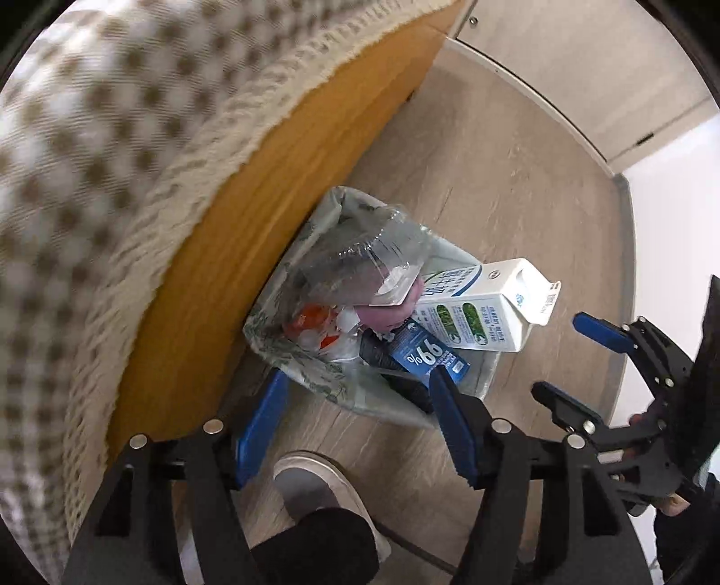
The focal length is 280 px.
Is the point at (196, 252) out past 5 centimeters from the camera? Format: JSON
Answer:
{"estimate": true}
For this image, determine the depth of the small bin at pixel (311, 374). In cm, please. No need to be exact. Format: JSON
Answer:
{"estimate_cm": 29}
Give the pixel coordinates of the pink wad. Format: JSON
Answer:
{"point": [401, 311]}
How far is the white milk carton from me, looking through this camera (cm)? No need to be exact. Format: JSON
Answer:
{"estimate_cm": 23}
